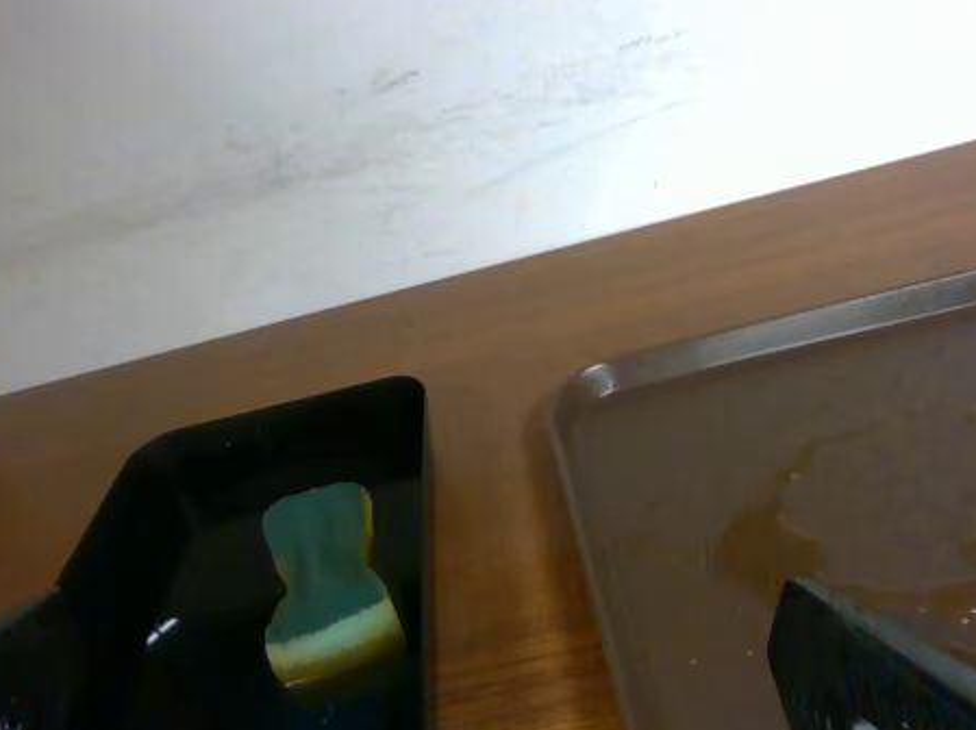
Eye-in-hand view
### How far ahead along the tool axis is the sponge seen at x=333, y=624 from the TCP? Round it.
About 0.14 m

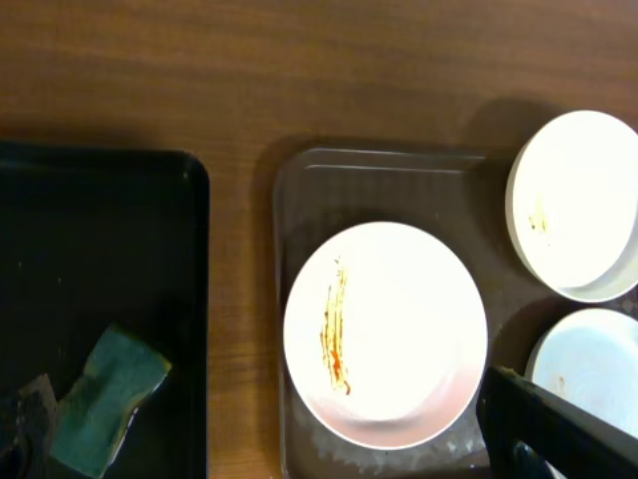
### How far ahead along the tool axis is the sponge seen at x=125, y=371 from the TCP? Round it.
About 0.16 m

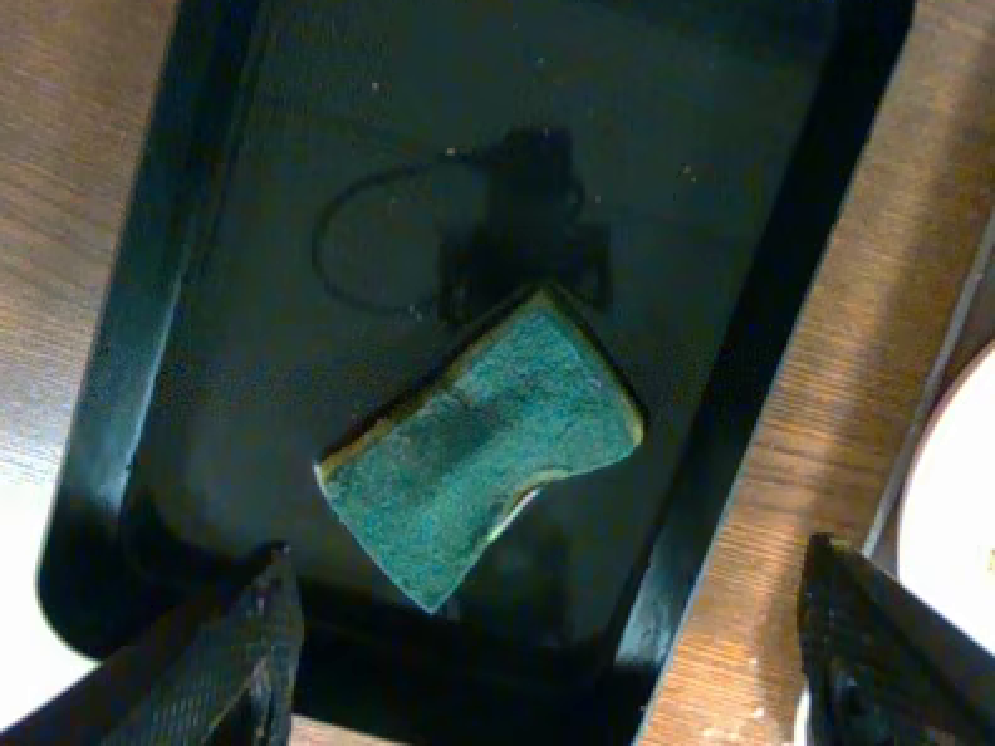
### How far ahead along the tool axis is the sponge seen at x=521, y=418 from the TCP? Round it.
About 0.13 m

